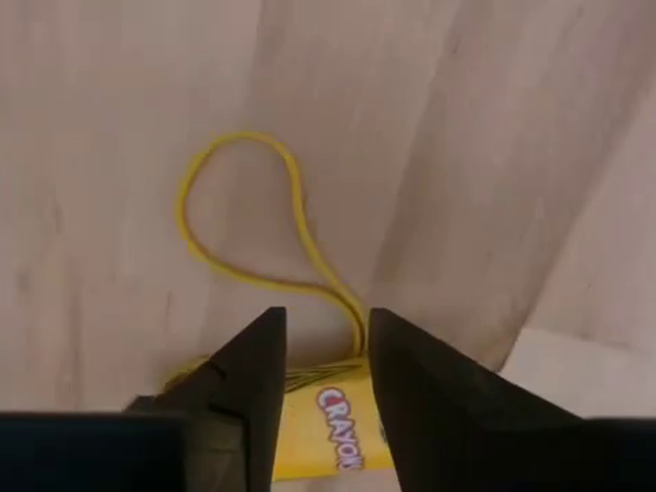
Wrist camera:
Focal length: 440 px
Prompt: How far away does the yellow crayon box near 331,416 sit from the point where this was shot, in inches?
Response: 5.0

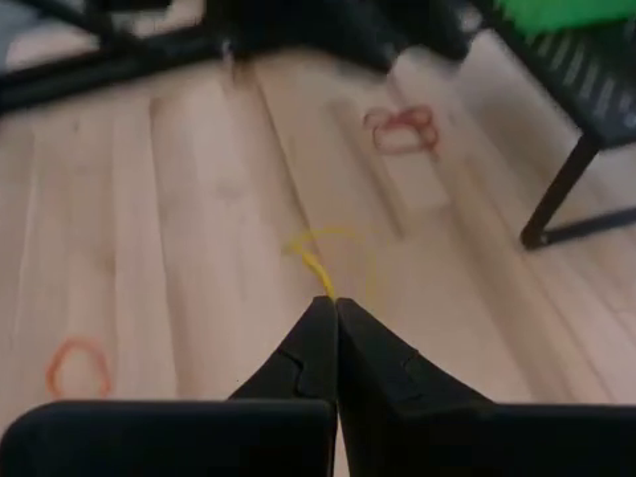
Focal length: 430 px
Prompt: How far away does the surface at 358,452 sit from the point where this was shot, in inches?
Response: 3.2

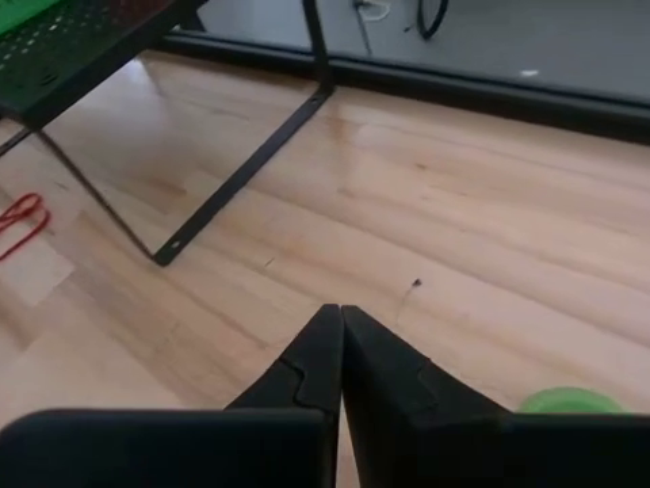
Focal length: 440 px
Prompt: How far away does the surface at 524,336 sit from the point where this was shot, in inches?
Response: 8.7

